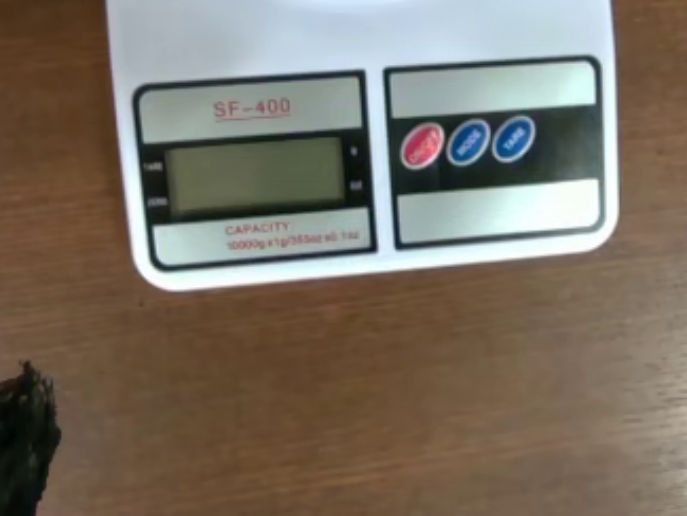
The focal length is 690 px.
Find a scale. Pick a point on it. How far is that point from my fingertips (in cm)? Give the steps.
Where the fingertips would meet: pixel (380, 423), depth ≈ 9.5 cm
Scale: pixel (366, 85), depth ≈ 20.8 cm
Forward = object depth - fingertip depth = 20.8 - 9.5 = 11.3 cm
Right of the fingertips ≈ -0.5 cm
Down from the fingertips ≈ -6.2 cm
Total distance = √(forward² + right² + down²) = √(11.3² + (-0.5)² + (-6.2)²) = 12.9 cm
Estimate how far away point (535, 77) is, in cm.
21.4
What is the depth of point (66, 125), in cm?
21.8
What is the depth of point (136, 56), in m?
0.199
